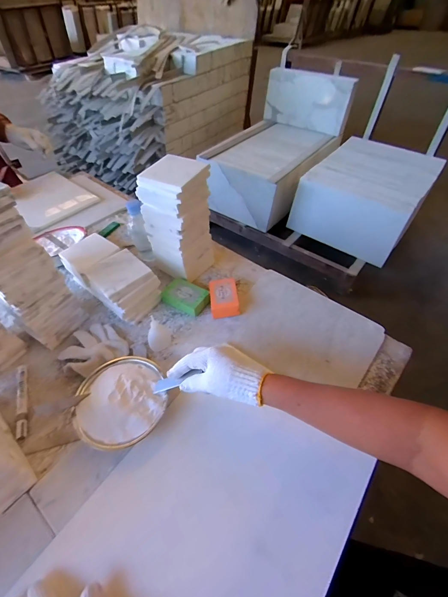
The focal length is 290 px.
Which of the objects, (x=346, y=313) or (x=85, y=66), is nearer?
(x=346, y=313)

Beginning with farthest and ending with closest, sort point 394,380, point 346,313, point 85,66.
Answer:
point 85,66, point 346,313, point 394,380

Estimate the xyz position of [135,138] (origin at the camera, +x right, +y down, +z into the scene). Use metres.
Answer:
(-0.581, -1.059, 1.942)

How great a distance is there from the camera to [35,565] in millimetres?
376

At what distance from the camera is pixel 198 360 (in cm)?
44.2

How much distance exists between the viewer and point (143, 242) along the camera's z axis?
2.361 feet

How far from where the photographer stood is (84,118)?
2.138 metres

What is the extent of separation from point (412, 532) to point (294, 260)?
1.397 m

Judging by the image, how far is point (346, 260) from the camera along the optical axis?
171.6 centimetres

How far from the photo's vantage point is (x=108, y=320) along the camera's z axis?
645 mm

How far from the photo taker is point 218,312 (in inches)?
24.32

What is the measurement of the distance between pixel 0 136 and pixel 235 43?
1.743 m

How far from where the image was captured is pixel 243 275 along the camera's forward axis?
0.731 metres

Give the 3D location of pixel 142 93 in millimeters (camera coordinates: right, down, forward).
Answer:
(-513, -1291, 1848)

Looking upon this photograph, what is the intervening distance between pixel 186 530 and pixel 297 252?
160.1cm

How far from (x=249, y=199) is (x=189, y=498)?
65.83 inches

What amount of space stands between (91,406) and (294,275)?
1710 mm

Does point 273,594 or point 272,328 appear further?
point 272,328

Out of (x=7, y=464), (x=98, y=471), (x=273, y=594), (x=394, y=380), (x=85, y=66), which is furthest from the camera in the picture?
(x=85, y=66)

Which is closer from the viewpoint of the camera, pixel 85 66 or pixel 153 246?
pixel 153 246

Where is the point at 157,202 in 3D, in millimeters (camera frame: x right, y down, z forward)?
(-127, -182, 560)

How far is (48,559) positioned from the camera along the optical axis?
37.8 cm

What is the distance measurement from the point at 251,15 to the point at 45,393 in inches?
109.96
